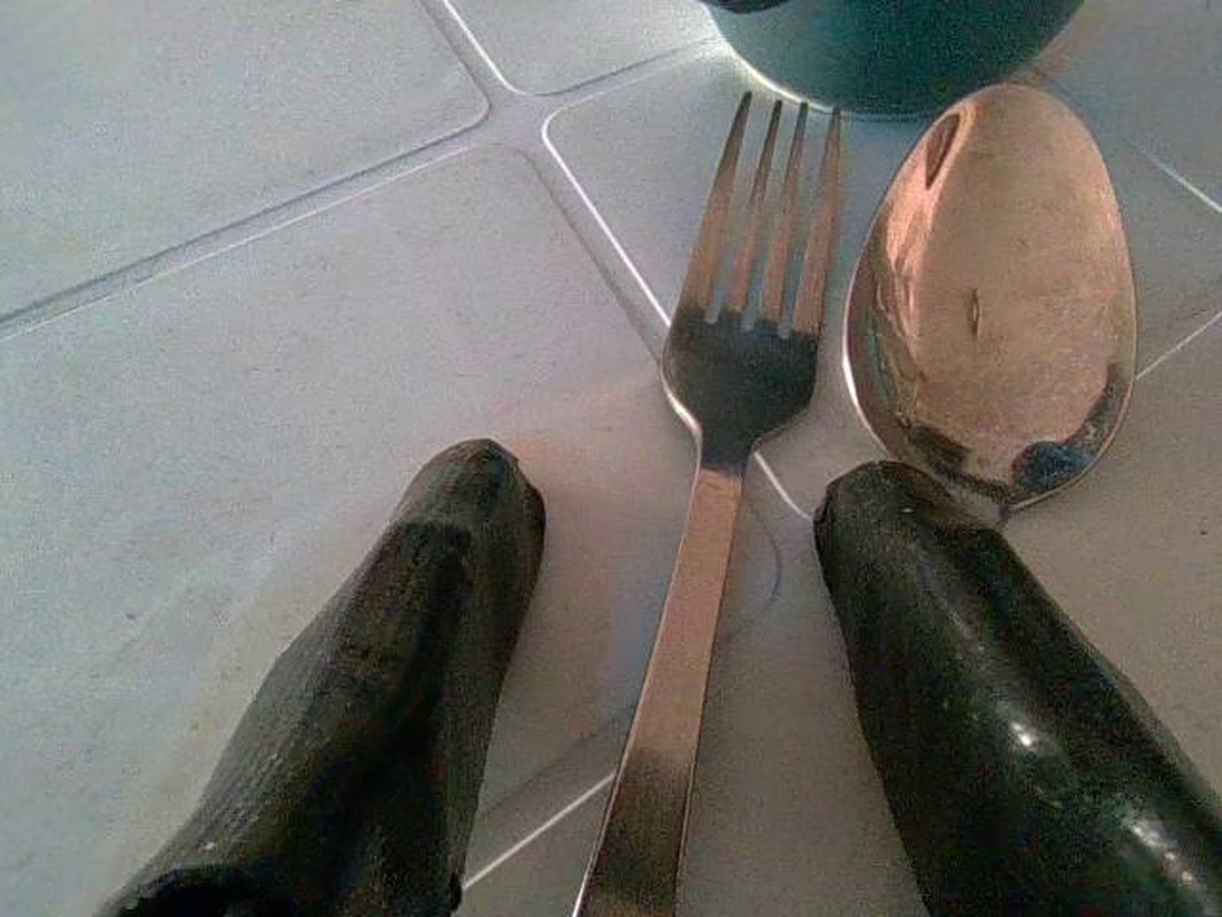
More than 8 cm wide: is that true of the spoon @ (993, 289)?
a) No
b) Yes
a) No
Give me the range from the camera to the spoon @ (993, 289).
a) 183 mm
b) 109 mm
b) 109 mm
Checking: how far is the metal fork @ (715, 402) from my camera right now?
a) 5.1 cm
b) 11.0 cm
b) 11.0 cm
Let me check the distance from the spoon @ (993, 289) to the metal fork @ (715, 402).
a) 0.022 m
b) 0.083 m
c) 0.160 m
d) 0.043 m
d) 0.043 m
